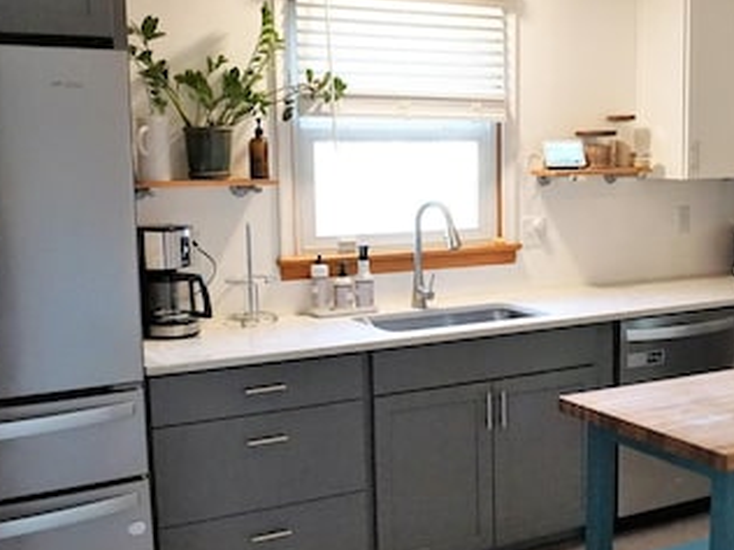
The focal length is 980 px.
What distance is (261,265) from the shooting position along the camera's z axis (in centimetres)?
361

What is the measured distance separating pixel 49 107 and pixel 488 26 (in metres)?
1.95

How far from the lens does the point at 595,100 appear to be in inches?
164

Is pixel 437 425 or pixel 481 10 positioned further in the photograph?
pixel 481 10

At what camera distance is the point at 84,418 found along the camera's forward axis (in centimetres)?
262

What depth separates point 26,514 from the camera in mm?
2569

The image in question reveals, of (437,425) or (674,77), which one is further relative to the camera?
(674,77)

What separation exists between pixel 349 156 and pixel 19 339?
157 cm

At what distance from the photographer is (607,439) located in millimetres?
2386

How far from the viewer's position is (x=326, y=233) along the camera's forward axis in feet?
12.3

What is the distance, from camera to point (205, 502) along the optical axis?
295 cm

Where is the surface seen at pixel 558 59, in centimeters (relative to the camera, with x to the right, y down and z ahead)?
(81, -91, 408)

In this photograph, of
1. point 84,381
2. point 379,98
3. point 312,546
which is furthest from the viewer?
point 379,98

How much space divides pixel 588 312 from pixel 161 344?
150 cm

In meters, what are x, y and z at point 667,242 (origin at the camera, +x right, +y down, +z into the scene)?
(1.38, -0.15, 4.40)

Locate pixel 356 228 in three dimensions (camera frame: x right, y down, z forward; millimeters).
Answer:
(-35, -177, 3794)

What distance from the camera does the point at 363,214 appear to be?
3.81 meters

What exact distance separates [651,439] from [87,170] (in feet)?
5.02

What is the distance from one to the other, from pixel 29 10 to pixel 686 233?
118 inches

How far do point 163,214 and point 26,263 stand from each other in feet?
3.06

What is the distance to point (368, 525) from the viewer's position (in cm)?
318

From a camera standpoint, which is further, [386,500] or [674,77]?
[674,77]

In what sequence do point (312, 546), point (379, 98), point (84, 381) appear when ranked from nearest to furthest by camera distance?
point (84, 381) → point (312, 546) → point (379, 98)
